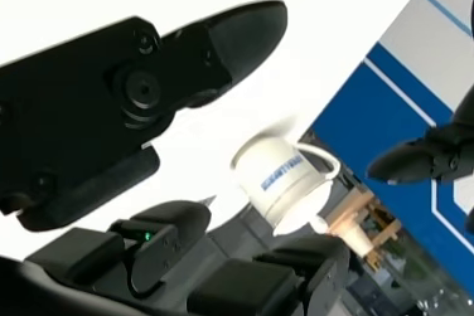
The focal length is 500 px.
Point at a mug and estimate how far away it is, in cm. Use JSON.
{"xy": [285, 188], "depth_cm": 54.2}
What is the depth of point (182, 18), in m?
0.31
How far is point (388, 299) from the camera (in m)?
5.54
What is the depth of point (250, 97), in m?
0.48
